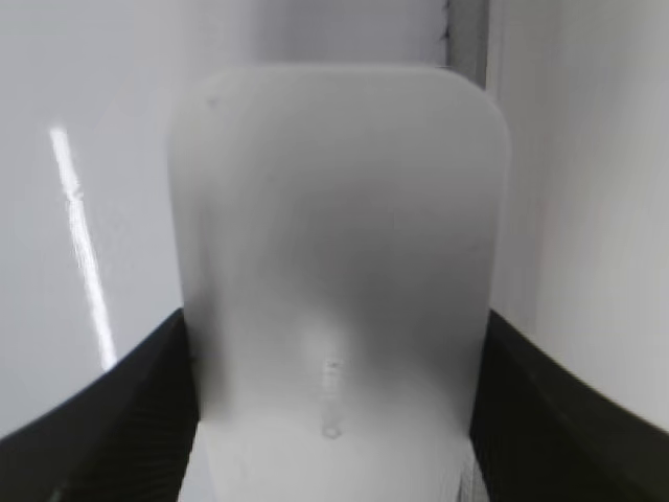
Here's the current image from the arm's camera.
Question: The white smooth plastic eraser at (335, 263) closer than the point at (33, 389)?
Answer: yep

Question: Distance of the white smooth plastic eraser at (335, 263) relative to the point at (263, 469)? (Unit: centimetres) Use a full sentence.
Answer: Measured point to point, the point at (263, 469) and the white smooth plastic eraser at (335, 263) are 5.7cm apart.

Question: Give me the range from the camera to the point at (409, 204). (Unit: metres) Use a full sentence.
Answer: The point at (409, 204) is at a depth of 0.100m.

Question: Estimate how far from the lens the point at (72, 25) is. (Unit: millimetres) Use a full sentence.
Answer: From the viewpoint of this photo, the point at (72, 25) is 182mm away.

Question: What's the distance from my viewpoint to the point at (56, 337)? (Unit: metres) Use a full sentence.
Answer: The point at (56, 337) is at a depth of 0.226m.

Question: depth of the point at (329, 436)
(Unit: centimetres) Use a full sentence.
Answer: The depth of the point at (329, 436) is 11.9cm.

